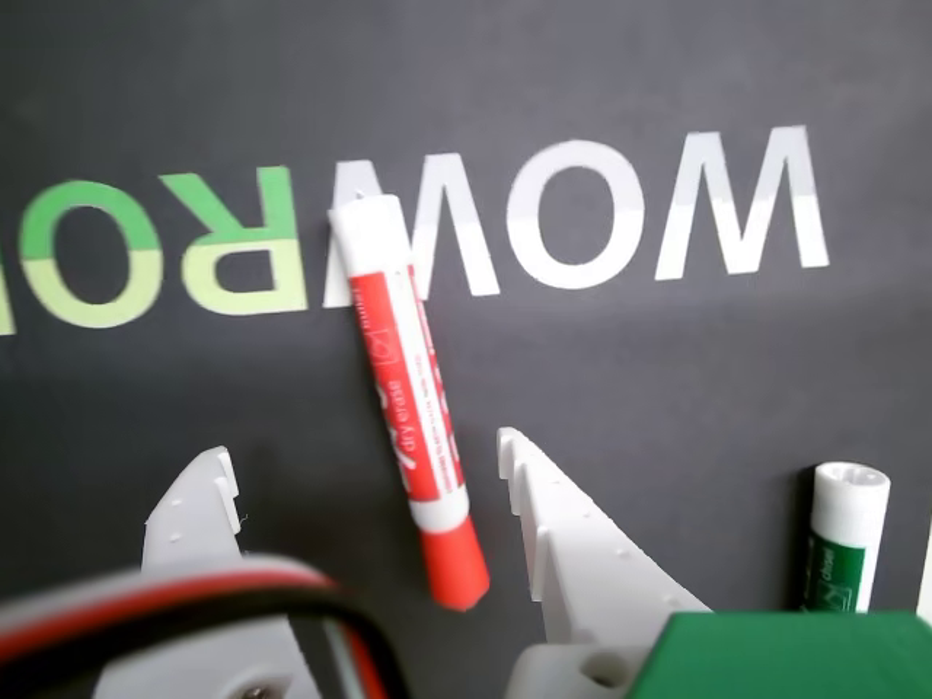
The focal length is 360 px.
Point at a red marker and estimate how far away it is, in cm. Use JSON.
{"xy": [407, 393], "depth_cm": 10.2}
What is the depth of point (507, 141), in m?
0.106
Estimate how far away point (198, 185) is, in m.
0.105
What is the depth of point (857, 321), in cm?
11.6
